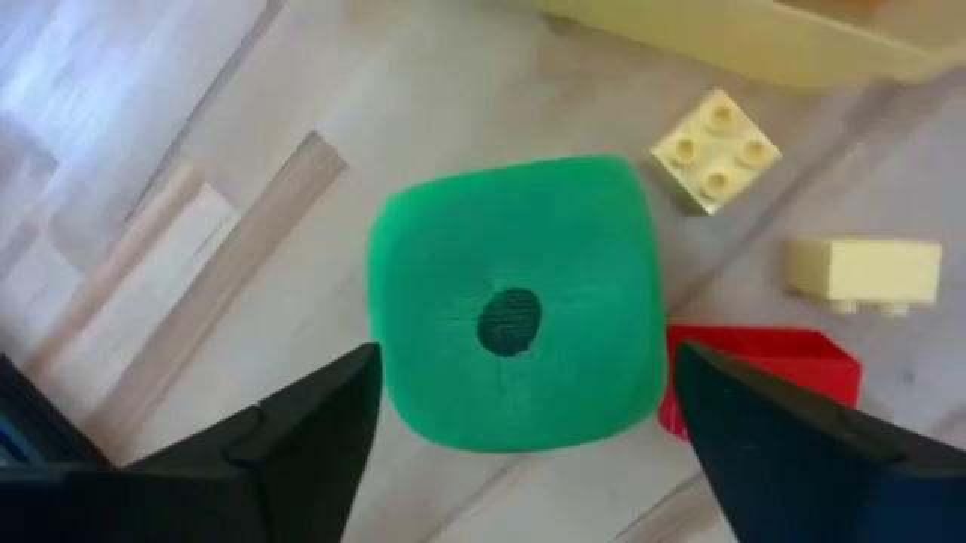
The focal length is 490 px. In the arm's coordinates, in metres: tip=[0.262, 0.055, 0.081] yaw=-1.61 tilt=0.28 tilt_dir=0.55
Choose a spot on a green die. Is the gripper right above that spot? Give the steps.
Green die: pixel (513, 308)
Going straight down, the gripper lands at: (537, 341)
Offset right in the picture ≈ -0.006 m
Offset up in the picture ≈ 0.009 m
Picture right, in the arm's axes = (cos(yaw), sin(yaw)) = (cos(-1.61), sin(-1.61)) = (-0.039, -0.999)
Picture up, in the arm's axes = (-sin(yaw), cos(yaw)) = (0.999, -0.039)
Move = offset right × picture right + offset up × picture up = -0.006 × (-0.039, -0.999) + 0.009 × (0.999, -0.039) = (0.009, 0.006) m
New position = tip + move = (0.262, 0.055) + (0.009, 0.006) = (0.271, 0.061) m
Distance to move = √(0.009² + 0.006²) = 0.011 m
Lined up (within 0.02 m)? 0.011 < 0.02, so yes
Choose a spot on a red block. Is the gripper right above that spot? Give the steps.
Red block: pixel (817, 373)
Going straight down, the gripper lands at: (537, 341)
Offset right in the picture ≈ 0.091 m
Offset up in the picture ≈ -0.019 m
Picture right, in the arm's axes = (cos(yaw), sin(yaw)) = (cos(-1.61), sin(-1.61)) = (-0.039, -0.999)
Picture up, in the arm's axes = (-sin(yaw), cos(yaw)) = (0.999, -0.039)
Move = offset right × picture right + offset up × picture up = 0.091 × (-0.039, -0.999) + (-0.019) × (0.999, -0.039) = (-0.023, -0.090) m
New position = tip + move = (0.262, 0.055) + (-0.023, -0.090) = (0.239, -0.035) m
Distance to move = √((-0.023)² + (-0.090)²) = 0.093 m
Lined up (within 0.02 m)? 0.093 ≥ 0.02, so no
